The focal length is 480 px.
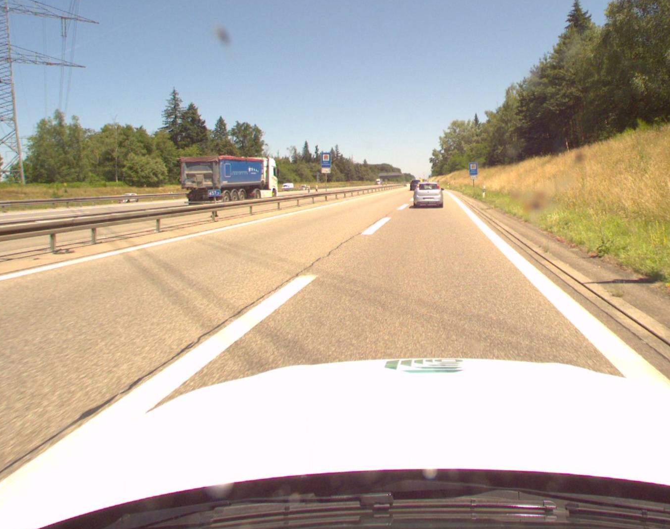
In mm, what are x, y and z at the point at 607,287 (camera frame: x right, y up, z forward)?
(3627, -332, 6046)

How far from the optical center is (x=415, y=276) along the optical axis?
7746 millimetres

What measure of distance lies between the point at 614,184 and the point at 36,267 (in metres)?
15.9

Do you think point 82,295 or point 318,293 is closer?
point 318,293

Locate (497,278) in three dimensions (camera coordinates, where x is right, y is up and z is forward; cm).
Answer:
(251, -22, 724)

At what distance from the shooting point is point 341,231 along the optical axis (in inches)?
604

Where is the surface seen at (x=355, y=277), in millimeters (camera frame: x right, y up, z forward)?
(375, -182, 8000)

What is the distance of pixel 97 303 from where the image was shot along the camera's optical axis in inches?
286

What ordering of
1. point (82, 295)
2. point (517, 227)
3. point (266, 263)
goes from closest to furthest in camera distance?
point (82, 295)
point (266, 263)
point (517, 227)

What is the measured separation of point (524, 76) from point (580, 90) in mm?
24621

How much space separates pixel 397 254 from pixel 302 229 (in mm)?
6898

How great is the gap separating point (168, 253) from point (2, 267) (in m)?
2.96

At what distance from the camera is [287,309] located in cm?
629

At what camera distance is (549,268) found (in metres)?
7.80

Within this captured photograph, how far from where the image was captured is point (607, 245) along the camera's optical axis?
8.09 meters

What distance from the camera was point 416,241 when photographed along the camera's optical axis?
1180cm

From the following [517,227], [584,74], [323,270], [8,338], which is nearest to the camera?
[8,338]

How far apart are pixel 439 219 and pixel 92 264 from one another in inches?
454

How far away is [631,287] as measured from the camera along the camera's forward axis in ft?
19.7

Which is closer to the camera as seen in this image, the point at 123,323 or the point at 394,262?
the point at 123,323

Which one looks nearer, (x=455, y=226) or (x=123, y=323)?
(x=123, y=323)

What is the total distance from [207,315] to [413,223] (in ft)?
38.2

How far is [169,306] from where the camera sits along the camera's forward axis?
6.87m
